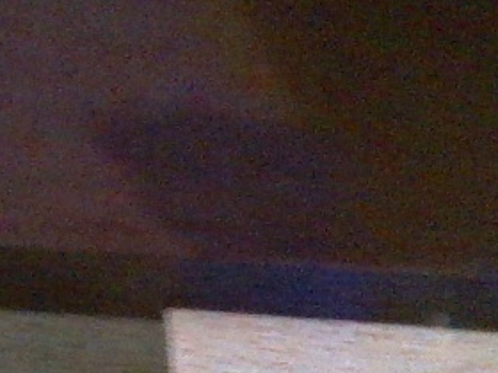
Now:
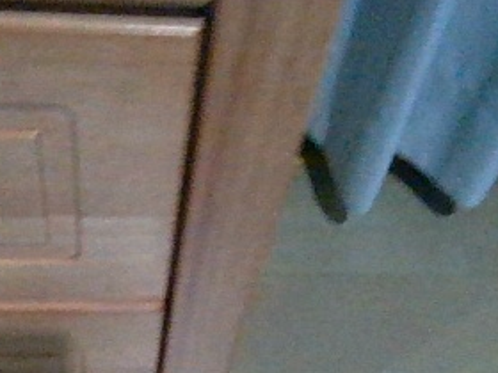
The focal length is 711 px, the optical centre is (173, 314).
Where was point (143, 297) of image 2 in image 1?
out of view
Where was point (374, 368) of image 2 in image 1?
out of view
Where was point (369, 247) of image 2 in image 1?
out of view
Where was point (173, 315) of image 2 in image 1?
out of view
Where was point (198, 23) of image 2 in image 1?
out of view
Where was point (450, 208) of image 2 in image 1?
out of view
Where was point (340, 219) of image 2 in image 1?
out of view
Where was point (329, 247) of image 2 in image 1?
out of view
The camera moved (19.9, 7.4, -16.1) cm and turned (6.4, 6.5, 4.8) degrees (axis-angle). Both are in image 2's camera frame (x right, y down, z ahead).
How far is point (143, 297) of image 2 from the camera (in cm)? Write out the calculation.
In image 1: out of view, so can't triangulate
Depth: about 31.8 cm
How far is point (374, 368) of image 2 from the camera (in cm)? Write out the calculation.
In image 1: out of view, so can't triangulate
Depth: about 63.9 cm
